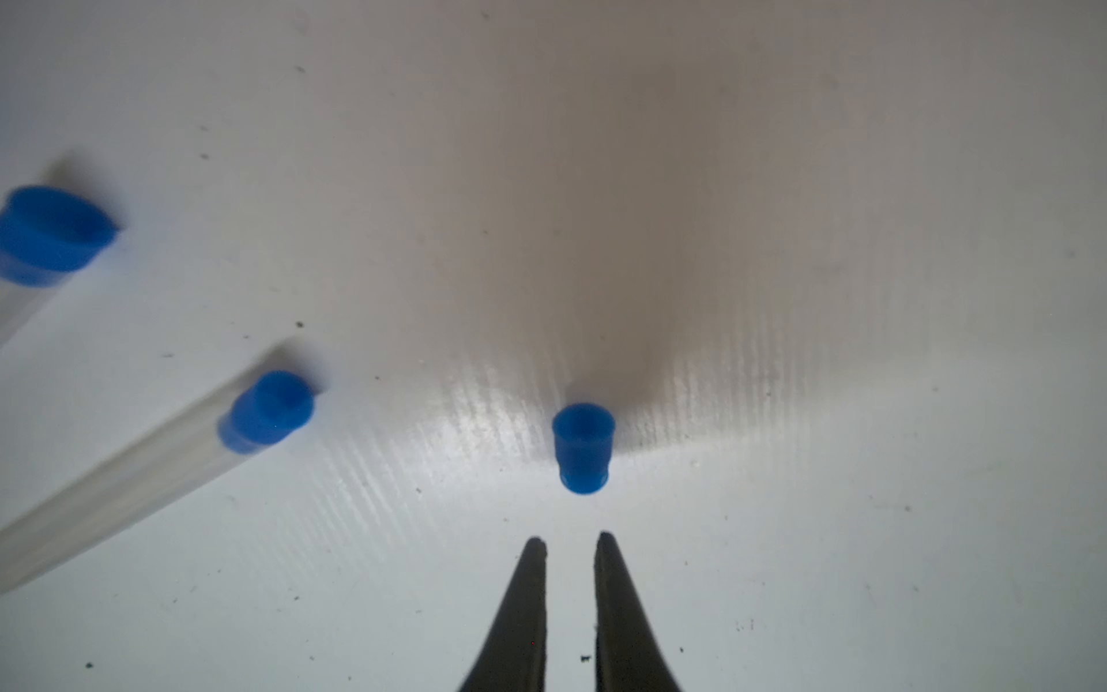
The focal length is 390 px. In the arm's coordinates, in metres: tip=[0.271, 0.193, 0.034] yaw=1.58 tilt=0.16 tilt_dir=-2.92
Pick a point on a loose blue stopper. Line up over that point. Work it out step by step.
Loose blue stopper: at (583, 446)
Where the gripper would land: (567, 495)
Offset right in the image: about 0.004 m
Offset up in the image: about 0.018 m
Image right, in the arm's axes = (cos(yaw), sin(yaw)) = (cos(1.58), sin(1.58)) = (-0.009, 1.000)
Image up, in the arm's axes = (-sin(yaw), cos(yaw)) = (-1.000, -0.009)
Move = offset right * image right + offset up * image up = 0.004 * (-0.009, 1.000) + 0.018 * (-1.000, -0.009) = (-0.018, 0.004) m
Goal = tip + move = (0.271, 0.193) + (-0.018, 0.004) = (0.253, 0.197) m
Length of the move = sqrt((-0.018)^2 + 0.004^2) = 0.018 m
Lined up already (within 0.02 m)? 0.018 < 0.02, so yes
